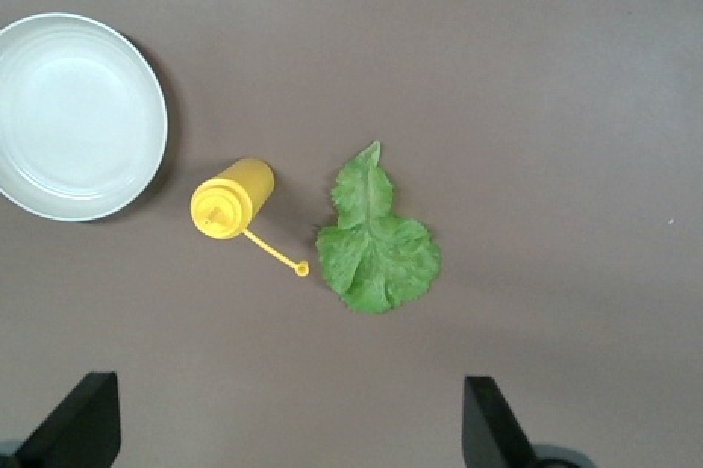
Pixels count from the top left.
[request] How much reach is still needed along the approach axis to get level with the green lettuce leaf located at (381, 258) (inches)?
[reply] Approx. 16.1 in
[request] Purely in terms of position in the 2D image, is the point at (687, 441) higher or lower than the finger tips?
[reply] Lower
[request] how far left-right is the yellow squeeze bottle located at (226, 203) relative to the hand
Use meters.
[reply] 0.067 m left
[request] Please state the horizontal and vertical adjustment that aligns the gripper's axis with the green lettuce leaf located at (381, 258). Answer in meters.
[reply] 0.059 m right and 0.068 m down
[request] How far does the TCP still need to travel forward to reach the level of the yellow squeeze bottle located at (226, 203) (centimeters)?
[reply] Approx. 27.3 cm
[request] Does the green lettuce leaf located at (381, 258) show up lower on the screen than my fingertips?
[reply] No
